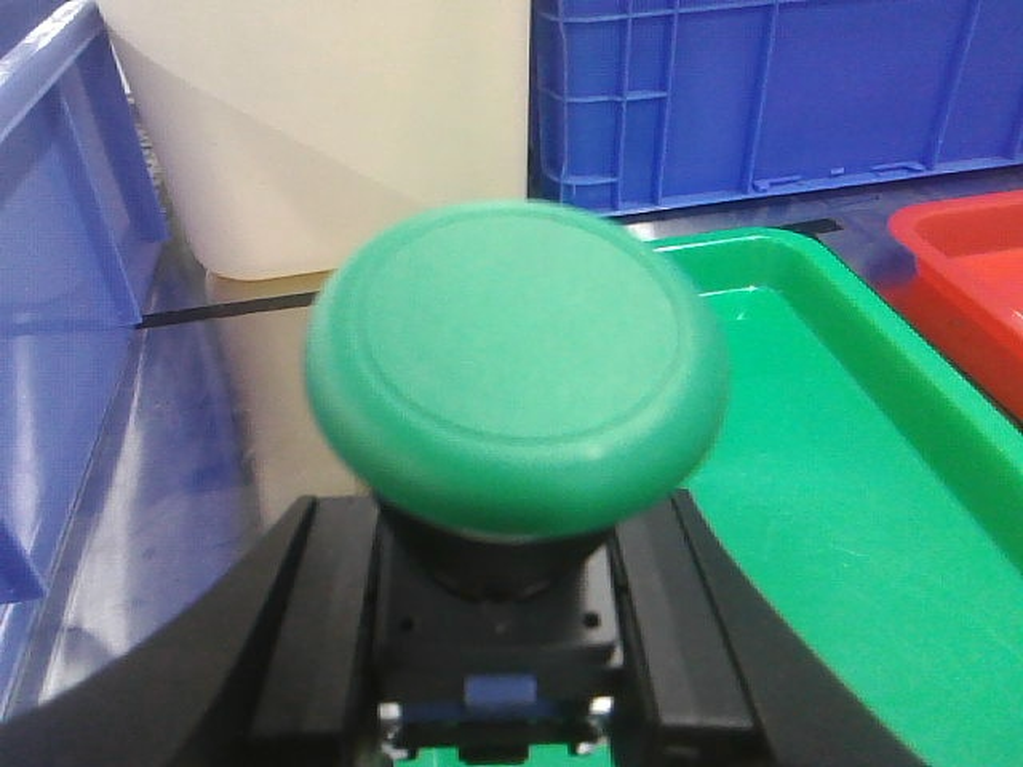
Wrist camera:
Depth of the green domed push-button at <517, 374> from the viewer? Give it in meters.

The green domed push-button at <517, 374> sits about 0.071 meters away.

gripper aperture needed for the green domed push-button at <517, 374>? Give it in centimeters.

Best guess: 4.0 centimeters.

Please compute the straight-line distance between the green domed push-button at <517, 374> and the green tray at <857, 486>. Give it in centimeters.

Looks like 31.8 centimeters.

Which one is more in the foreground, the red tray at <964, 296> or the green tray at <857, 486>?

The green tray, I think.

